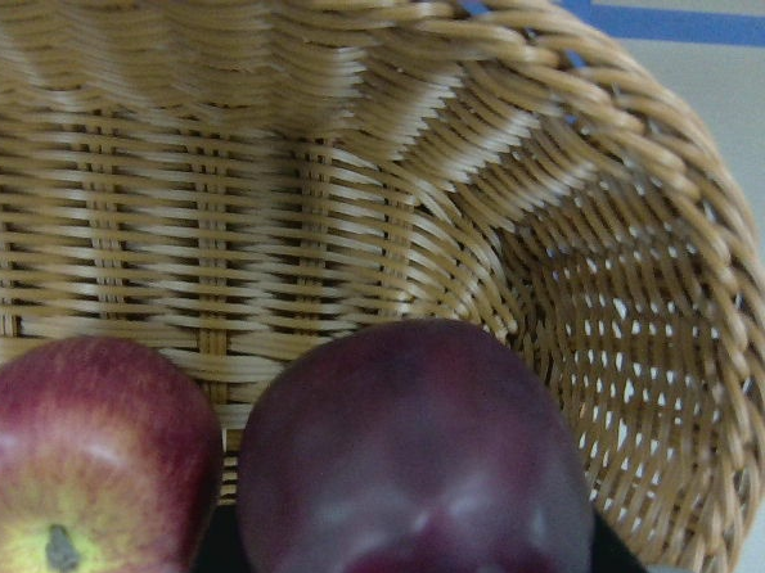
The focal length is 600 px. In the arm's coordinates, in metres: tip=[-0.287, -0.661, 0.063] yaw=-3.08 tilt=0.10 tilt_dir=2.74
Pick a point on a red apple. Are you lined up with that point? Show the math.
Red apple: pixel (84, 450)
Where the gripper would land: (377, 450)
Error right in the image ≈ -0.073 m
Error up in the image ≈ 0.032 m
Image right, in the arm's axes = (cos(yaw), sin(yaw)) = (cos(-3.08), sin(-3.08)) = (-0.998, -0.062)
Image up, in the arm's axes = (-sin(yaw), cos(yaw)) = (0.062, -0.998)
Move = error right × image right + error up × image up = -0.073 × (-0.998, -0.062) + 0.032 × (0.062, -0.998) = (0.075, -0.027) m
New position = tip + move = (-0.287, -0.661) + (0.075, -0.027) = (-0.212, -0.688) m
Distance to move = √(0.075² + (-0.027)²) = 0.080 m
Lined up (within 0.02 m)? 0.080 ≥ 0.02, so no
